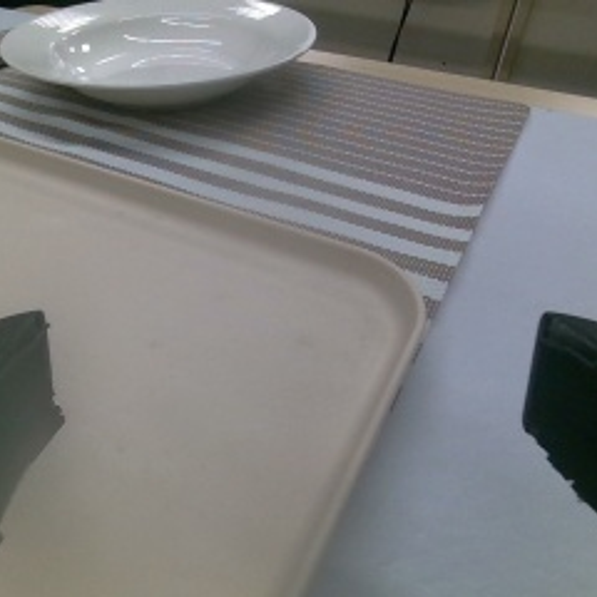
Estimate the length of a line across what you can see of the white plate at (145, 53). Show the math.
True size ≈ 18.9 cm
Opposite edges: (1, 53), (302, 53)
Size in the image = 302 - 1 = 301 px
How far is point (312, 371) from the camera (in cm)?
18.1
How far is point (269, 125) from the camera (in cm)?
32.6
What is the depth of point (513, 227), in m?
0.248
